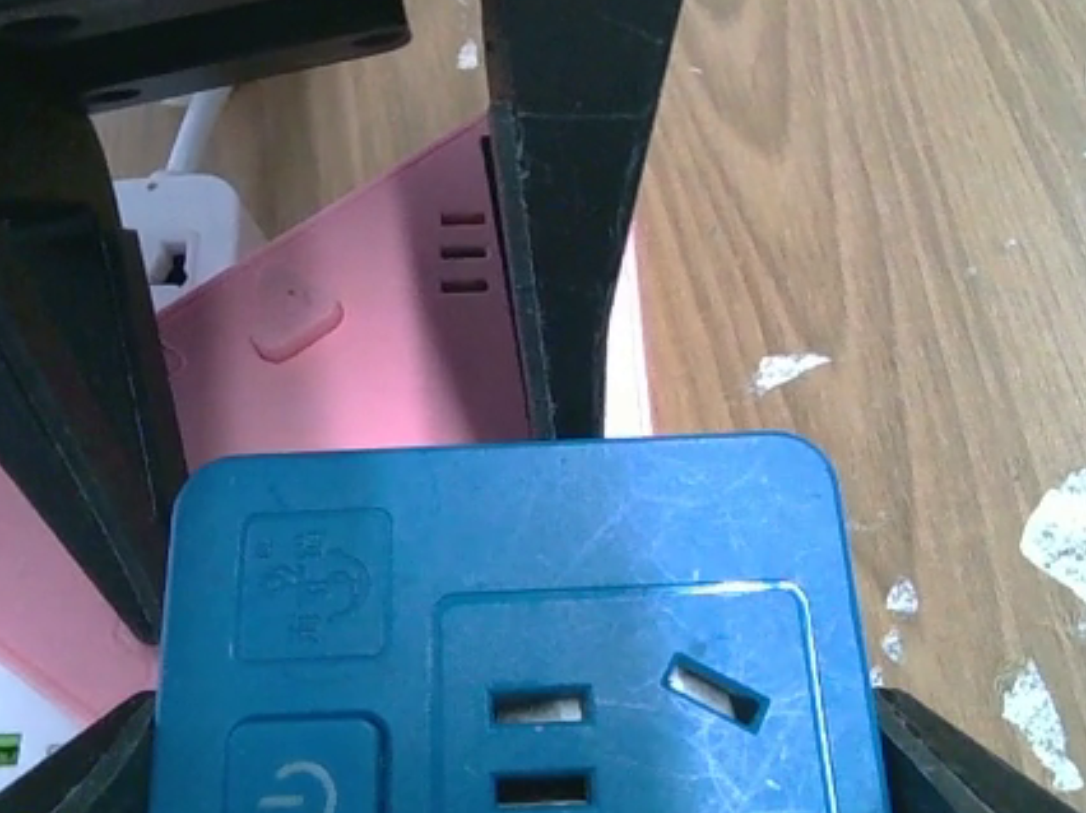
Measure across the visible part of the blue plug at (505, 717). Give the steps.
Actual size ≈ 5.7 cm
Opposite edges: (159, 717), (873, 717)
Size in the image = 873 - 159 = 714 px
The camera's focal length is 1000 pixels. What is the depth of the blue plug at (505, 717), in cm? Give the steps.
Depth = focal length * actual size / size in the image = 1000 * 5.7 / 714 = 8.0 cm
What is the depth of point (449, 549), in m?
0.085
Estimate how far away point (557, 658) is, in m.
0.082
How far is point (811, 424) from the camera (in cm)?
17.5
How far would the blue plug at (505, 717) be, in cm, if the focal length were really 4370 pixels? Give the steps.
Depth = focal length * actual size / size in the image = 4370 * 5.7 / 714 = 34.9 cm
